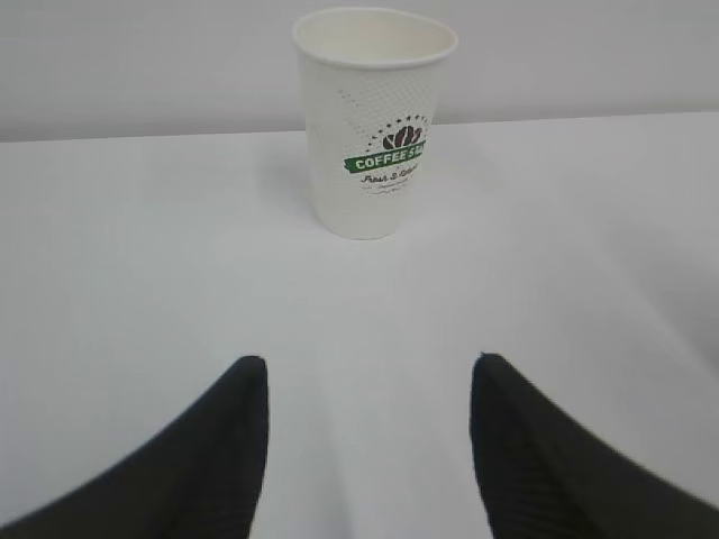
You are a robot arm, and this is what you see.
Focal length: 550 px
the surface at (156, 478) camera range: 74 millimetres.
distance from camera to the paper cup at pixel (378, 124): 286 millimetres.
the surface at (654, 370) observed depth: 278 millimetres.
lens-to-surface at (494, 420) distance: 102 millimetres.
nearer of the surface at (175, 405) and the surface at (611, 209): The surface at (175, 405).
